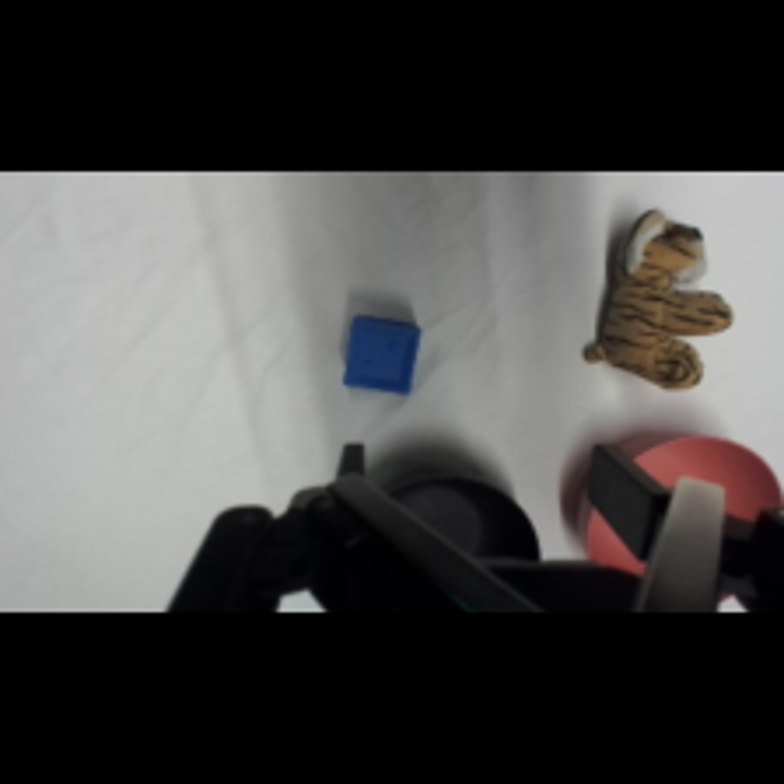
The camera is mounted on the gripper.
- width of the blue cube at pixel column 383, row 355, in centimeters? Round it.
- 5 centimeters
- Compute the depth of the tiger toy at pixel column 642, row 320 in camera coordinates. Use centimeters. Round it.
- 34 centimeters
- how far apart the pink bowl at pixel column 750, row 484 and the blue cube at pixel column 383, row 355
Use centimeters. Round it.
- 36 centimeters
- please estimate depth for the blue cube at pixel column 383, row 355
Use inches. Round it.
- 14 inches
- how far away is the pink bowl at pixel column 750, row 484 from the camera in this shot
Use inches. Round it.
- 15 inches
